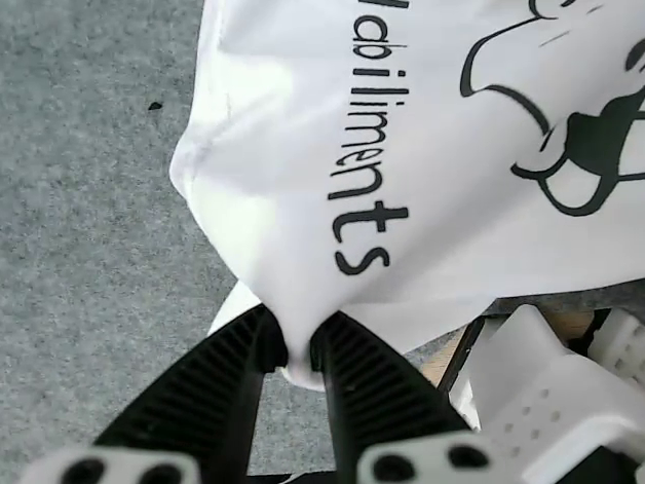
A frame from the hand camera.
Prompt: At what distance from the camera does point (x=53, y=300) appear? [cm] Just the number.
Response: 26.9

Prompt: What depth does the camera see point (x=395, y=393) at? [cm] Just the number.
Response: 9.4

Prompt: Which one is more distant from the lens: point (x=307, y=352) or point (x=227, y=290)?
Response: point (x=227, y=290)

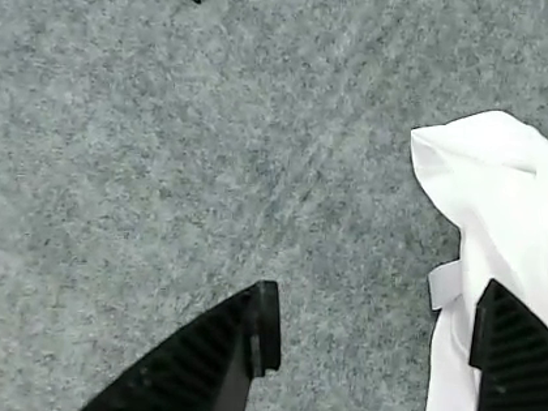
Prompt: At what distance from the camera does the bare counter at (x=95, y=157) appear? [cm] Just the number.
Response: 21.7

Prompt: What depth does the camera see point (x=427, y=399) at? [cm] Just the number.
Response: 20.5

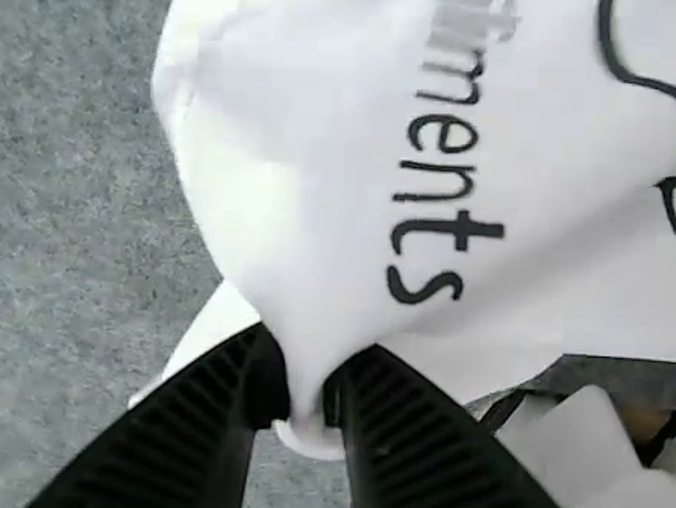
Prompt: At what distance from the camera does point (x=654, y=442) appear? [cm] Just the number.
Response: 23.2

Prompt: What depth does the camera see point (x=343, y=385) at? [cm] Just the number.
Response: 11.5

